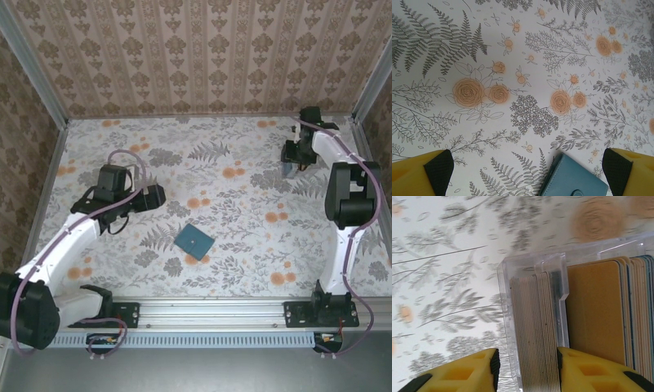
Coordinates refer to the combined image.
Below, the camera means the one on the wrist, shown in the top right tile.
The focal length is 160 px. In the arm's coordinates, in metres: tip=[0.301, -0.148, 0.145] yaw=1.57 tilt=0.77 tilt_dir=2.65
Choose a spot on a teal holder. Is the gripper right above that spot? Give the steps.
Teal holder: at (574, 179)
Spot straight below the gripper: (486, 143)
Offset right in the image ≈ 0.130 m
Offset up in the image ≈ -0.057 m
Image right, in the arm's axes = (cos(yaw), sin(yaw)) = (cos(1.57), sin(1.57)) = (0.001, 1.000)
Image up, in the arm's axes = (-sin(yaw), cos(yaw)) = (-1.000, 0.001)
Move = offset right × image right + offset up × image up = 0.130 × (0.001, 1.000) + (-0.057) × (-1.000, 0.001) = (0.057, 0.130) m
Target = tip + move = (0.301, -0.148) + (0.057, 0.130) = (0.358, -0.018) m
Length of the move = √(0.057² + 0.130²) = 0.142 m
Lined up (within 0.02 m)? 0.142 ≥ 0.02, so no
